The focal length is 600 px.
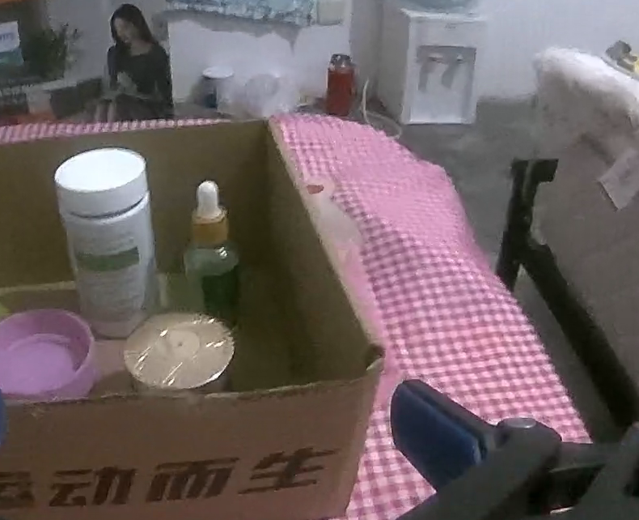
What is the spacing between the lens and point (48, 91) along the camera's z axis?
1106 mm

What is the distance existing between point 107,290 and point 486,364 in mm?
236

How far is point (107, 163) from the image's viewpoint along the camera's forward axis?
32.6cm

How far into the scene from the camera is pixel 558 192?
2.554 ft

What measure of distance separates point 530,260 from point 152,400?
29.53 inches

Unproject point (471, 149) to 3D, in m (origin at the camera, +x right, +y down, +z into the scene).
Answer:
(0.437, -0.305, 1.671)

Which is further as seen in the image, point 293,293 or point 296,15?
point 296,15

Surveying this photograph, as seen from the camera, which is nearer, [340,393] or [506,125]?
[340,393]

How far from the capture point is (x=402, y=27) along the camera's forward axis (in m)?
1.63

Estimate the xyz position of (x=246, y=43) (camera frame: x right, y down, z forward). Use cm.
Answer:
(-20.6, -65.4, 175.2)

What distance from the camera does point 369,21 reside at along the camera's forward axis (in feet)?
5.83

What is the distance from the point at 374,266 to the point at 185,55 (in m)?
1.51

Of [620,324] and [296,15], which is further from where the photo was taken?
[296,15]

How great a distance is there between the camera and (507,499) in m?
0.07

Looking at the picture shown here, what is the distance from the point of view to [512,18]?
1.82 m

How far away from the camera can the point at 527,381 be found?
355 millimetres

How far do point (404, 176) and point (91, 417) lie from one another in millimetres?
402

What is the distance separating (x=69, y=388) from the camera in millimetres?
308

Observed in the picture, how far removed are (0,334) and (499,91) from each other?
1.92 meters

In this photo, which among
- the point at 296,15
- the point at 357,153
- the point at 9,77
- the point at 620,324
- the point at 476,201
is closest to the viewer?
the point at 357,153

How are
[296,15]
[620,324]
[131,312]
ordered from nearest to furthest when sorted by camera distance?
[131,312]
[620,324]
[296,15]

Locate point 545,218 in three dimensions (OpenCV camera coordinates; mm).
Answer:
(325, -56, 824)

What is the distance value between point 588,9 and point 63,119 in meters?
1.72
